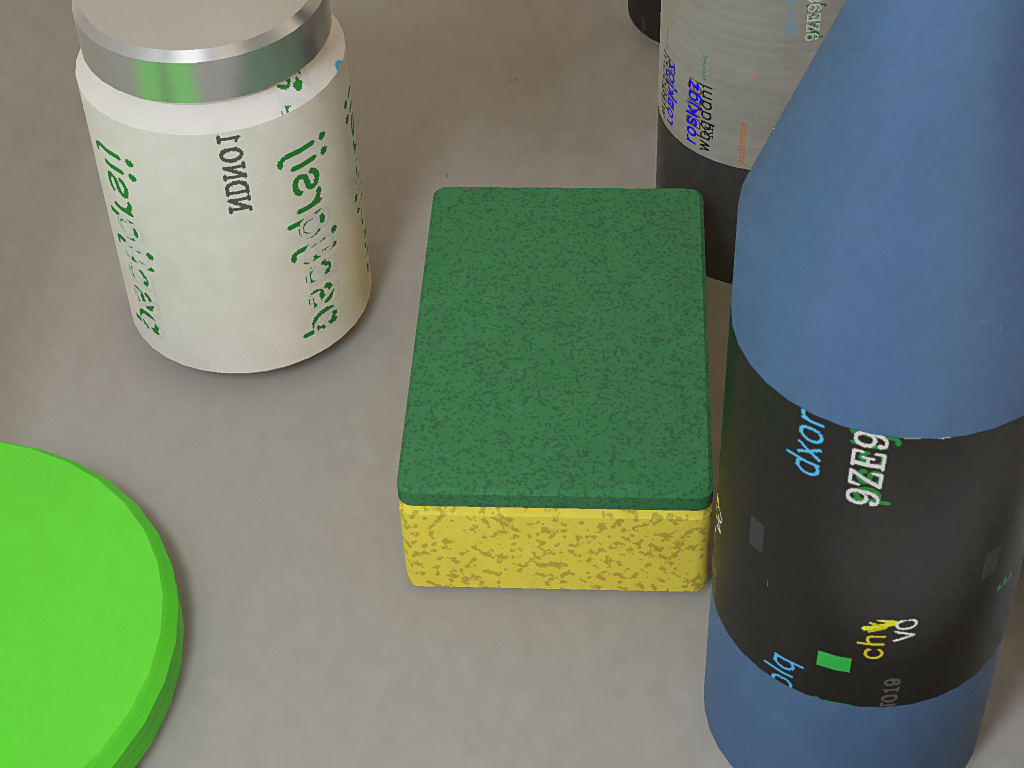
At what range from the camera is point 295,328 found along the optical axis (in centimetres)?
47.5

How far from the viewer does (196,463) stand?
46.6 cm

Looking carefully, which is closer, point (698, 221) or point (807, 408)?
point (807, 408)

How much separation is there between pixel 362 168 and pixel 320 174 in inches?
3.92

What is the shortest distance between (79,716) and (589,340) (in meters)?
0.145

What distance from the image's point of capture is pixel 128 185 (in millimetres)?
445

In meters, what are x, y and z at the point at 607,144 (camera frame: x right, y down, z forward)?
(0.028, -0.071, 0.554)

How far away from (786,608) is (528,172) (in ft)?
0.747

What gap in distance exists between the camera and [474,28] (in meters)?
0.600

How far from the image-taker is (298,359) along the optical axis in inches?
18.98

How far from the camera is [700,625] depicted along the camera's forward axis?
1.395 ft

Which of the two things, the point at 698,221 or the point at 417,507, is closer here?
the point at 417,507

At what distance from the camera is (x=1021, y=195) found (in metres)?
0.283

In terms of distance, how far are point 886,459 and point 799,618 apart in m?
0.049

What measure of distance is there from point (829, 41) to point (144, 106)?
0.635 ft

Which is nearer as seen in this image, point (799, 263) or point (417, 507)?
point (799, 263)

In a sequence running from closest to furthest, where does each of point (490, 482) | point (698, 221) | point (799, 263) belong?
1. point (799, 263)
2. point (490, 482)
3. point (698, 221)

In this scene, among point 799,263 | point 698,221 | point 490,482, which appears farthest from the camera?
point 698,221

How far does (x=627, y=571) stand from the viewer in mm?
426

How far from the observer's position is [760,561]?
0.347 m

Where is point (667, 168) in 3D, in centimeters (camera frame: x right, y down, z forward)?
(4.2, -5.8, 50.2)

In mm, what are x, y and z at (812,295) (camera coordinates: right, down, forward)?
(48, -14, 296)

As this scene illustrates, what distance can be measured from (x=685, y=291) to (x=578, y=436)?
0.055 meters
